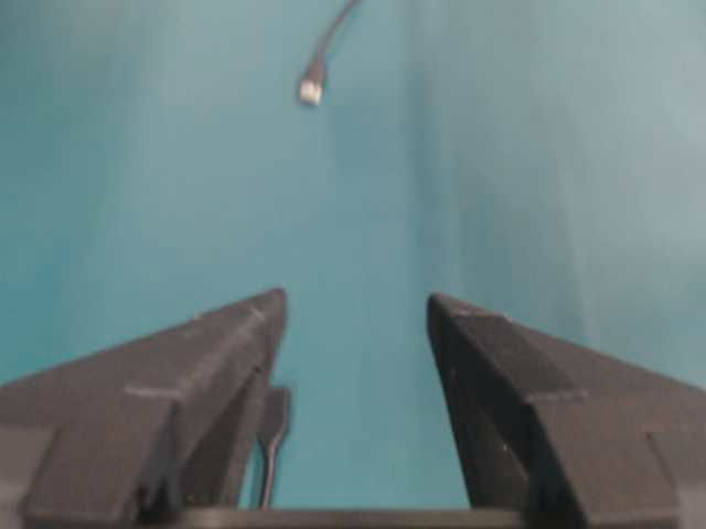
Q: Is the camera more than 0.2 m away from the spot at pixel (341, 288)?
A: Yes.
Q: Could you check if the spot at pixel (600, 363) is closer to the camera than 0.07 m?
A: No.
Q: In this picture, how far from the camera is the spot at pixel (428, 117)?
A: Around 0.440 m.
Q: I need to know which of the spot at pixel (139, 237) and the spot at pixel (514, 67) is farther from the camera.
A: The spot at pixel (514, 67).
